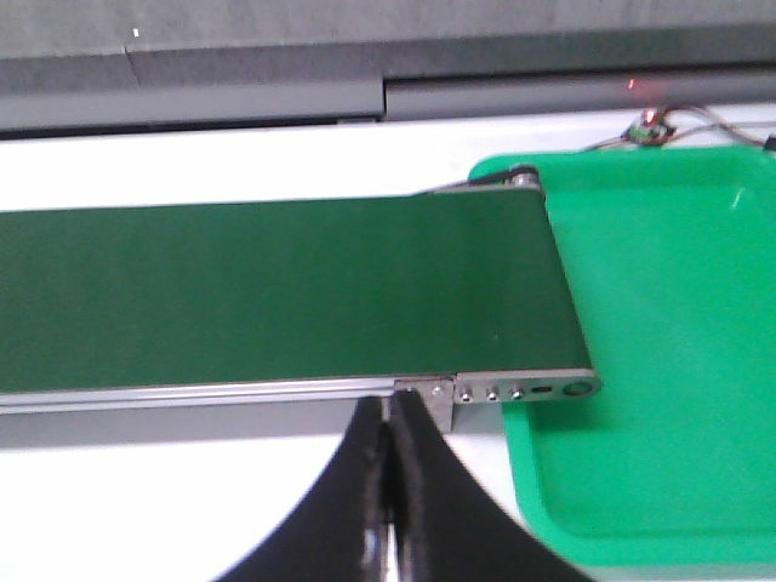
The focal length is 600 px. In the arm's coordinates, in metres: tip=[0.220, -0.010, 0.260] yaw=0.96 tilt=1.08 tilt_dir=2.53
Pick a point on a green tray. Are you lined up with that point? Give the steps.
Green tray: pixel (655, 352)
Spot straight below the gripper: below the image
Offset right in the image ≈ 0.177 m
Offset up in the image ≈ 0.178 m
Image right, in the arm's axes = (cos(yaw), sin(yaw)) = (cos(0.96), sin(0.96)) = (0.574, 0.819)
Image up, in the arm's axes = (-sin(yaw), cos(yaw)) = (-0.819, 0.574)
Move = offset right · image right + offset up · image up = 0.177 · (0.574, 0.819) + 0.178 · (-0.819, 0.574) = (-0.044, 0.247) m
New position = tip + move = (0.220, -0.010) + (-0.044, 0.247) = (0.176, 0.237) m
Length of the move = √((-0.044)² + 0.247²) = 0.251 m
Lined up (within 0.02 m)? 0.251 ≥ 0.02, so no
